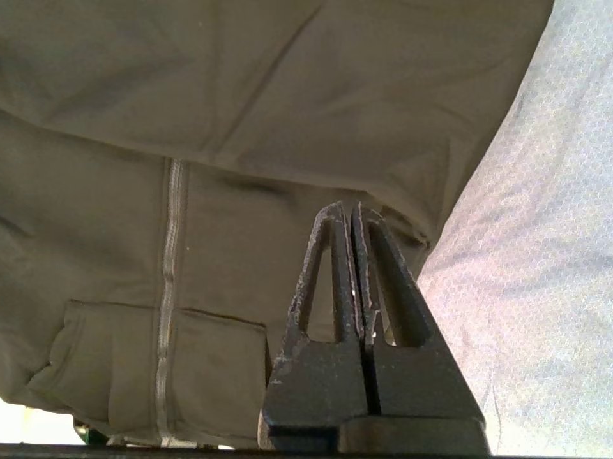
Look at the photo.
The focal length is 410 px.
**Depth reading at point (350, 73)?
[A] 0.06 m
[B] 0.10 m
[C] 0.30 m
[D] 0.18 m**
C

**Compare point (511, 28) with point (227, 354): which one is closer to the camera?
[A] point (511, 28)
[B] point (227, 354)**
A

**How far does the camera sit from point (395, 132)?
[A] 0.48 m
[B] 0.30 m**
B

**How far is point (350, 73) located from point (395, 132)?
[A] 0.18 m
[B] 0.12 m
[C] 0.08 m
[D] 0.05 m**
D

**Depth reading at point (218, 156)?
[A] 0.81 m
[B] 0.51 m
[C] 0.32 m**
C

